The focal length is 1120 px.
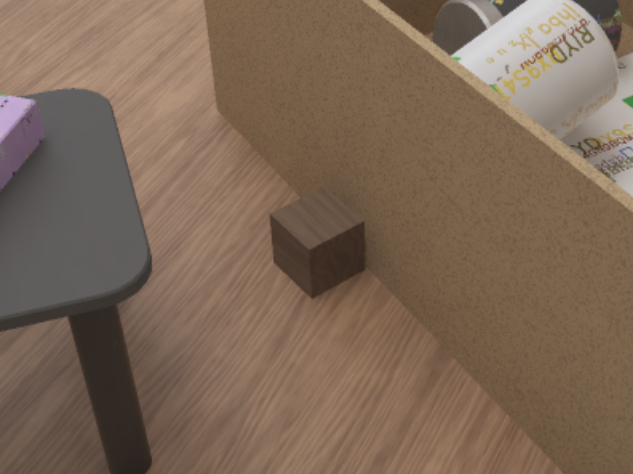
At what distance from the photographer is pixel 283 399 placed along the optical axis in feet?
1.838

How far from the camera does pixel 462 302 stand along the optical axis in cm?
54.2

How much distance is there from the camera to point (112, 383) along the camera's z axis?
483 millimetres

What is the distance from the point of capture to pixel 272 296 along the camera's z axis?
24.17 inches

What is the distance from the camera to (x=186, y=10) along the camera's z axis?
0.838 meters

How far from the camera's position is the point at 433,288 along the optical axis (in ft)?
1.850

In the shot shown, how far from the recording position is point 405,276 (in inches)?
23.17

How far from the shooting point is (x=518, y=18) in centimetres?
59.5

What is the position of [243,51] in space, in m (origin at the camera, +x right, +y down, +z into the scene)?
(-0.043, -0.110, 0.664)

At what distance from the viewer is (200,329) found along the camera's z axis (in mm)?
598
